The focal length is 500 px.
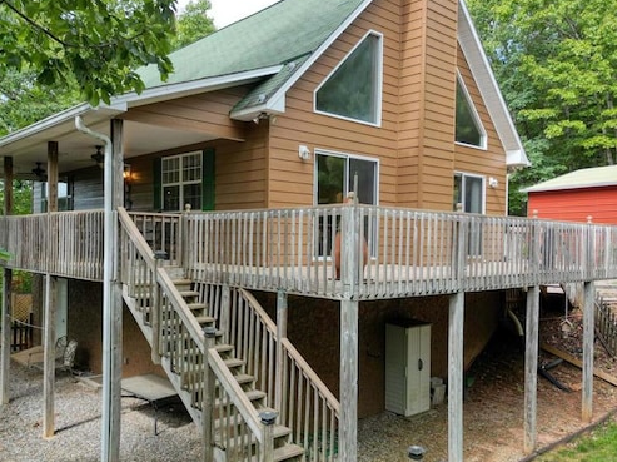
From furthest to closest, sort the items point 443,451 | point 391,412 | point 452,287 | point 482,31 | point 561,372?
point 482,31 > point 561,372 > point 391,412 > point 443,451 > point 452,287

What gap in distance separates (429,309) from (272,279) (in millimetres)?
5412

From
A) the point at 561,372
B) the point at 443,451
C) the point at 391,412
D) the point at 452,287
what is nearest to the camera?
the point at 452,287

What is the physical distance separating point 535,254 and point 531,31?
2581 cm

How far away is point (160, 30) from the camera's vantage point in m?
5.24

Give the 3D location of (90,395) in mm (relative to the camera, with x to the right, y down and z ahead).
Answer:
(-4895, 3684, 11015)

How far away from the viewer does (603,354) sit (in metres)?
12.3

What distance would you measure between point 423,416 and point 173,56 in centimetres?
1338

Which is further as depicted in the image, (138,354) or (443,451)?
(138,354)

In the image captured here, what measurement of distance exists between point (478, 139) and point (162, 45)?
8988mm

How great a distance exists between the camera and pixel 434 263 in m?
6.68

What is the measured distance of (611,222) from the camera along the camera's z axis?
18.9m

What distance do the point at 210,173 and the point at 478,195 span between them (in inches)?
261

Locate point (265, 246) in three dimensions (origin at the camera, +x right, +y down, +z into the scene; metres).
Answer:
(-0.55, 0.19, 6.42)

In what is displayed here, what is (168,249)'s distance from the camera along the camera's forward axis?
1010cm

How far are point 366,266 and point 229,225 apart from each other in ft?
6.83

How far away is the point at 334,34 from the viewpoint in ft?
29.1

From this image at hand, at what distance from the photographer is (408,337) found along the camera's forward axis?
31.3 ft

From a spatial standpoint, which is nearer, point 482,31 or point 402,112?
point 402,112

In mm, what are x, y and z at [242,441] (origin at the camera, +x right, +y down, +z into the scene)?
(-684, 2164, 5070)

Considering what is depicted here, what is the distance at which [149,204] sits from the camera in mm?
11089

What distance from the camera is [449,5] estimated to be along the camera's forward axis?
420 inches
